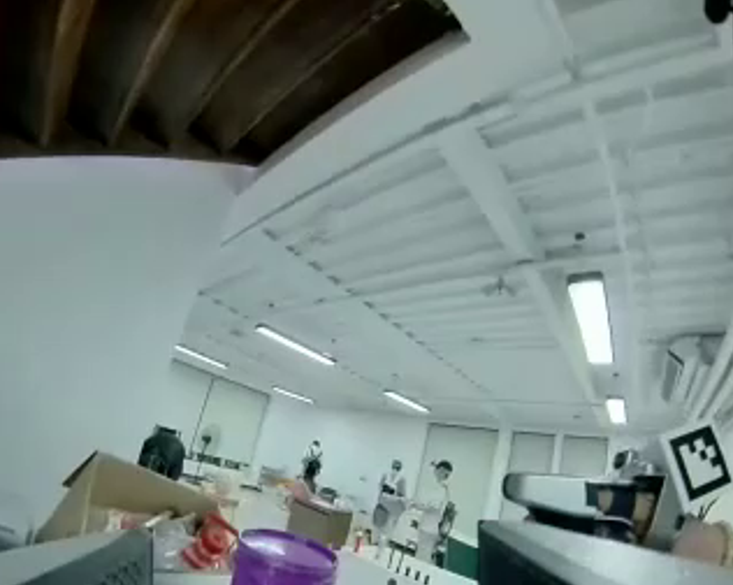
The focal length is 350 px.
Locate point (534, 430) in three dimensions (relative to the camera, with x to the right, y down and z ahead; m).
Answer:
(2.931, 2.258, 5.446)

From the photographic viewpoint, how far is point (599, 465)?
4.685 m

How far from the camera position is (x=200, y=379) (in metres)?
5.313

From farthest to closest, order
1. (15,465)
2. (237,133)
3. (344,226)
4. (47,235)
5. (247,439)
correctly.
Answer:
(247,439), (344,226), (237,133), (47,235), (15,465)

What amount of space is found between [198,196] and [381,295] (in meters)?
1.820

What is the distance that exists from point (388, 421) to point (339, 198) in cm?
436.3

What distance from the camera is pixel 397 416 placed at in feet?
18.396

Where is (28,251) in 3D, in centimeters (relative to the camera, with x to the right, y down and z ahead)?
(-128.7, -21.8, 102.0)

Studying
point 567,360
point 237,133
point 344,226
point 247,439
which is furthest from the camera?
point 247,439

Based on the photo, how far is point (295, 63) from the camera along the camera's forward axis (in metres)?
1.211

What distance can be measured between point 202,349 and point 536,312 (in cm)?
467.1

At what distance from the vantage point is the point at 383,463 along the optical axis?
5140 millimetres

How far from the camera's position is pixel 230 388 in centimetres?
534.5

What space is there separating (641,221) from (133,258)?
102.15 inches

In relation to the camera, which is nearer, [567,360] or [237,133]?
[237,133]

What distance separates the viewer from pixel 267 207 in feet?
6.578

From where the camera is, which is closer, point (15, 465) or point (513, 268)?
point (15, 465)

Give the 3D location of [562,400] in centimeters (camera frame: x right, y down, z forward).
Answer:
(268.1, 136.6, 431.9)

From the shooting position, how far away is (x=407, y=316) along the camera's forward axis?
3511mm

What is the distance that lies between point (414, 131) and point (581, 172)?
2.983ft

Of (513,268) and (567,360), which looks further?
(567,360)

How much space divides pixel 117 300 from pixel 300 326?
9.708ft

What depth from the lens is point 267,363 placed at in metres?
5.165
